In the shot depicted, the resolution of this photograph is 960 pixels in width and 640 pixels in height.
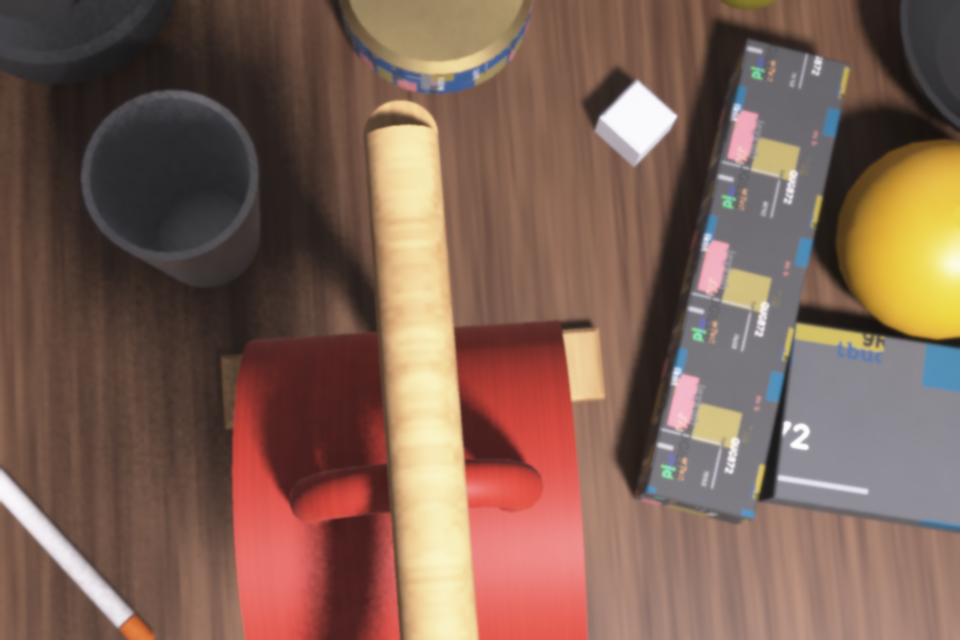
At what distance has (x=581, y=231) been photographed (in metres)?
0.688

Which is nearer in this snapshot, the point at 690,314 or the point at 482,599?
the point at 482,599

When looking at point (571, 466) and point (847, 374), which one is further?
point (847, 374)

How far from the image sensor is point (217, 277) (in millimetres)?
652

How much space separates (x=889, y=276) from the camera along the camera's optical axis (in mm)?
627

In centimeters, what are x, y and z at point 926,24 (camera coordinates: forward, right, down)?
(69.9, 19.8, -13.1)

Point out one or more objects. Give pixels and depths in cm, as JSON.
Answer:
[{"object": "cup", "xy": [176, 186], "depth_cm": 66.9}, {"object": "block", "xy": [635, 123], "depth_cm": 67.3}]

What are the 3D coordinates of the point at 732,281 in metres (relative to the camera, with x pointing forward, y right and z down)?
(0.648, 0.104, -0.016)

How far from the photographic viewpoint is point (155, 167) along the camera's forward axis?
64.1 cm

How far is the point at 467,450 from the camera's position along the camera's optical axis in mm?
354

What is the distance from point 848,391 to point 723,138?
0.118m

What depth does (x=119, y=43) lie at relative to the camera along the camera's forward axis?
0.667 meters

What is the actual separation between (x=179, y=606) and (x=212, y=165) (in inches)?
7.22

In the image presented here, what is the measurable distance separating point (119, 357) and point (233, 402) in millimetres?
56

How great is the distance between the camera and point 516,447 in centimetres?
35.4

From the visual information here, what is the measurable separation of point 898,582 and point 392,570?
14.75 inches

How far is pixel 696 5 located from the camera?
2.322ft
